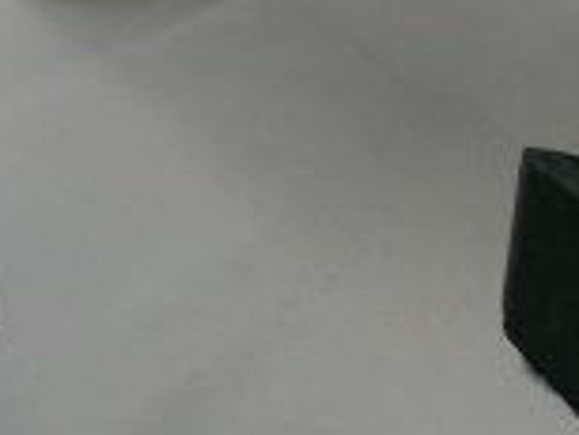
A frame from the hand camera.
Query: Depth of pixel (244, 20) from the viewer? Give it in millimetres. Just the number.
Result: 289
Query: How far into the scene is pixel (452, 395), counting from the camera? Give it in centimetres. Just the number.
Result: 20.6
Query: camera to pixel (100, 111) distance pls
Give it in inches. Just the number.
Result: 9.5
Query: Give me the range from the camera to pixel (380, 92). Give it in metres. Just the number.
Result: 0.279
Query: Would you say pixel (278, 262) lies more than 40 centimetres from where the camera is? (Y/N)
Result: N
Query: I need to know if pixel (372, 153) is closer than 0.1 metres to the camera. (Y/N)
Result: N
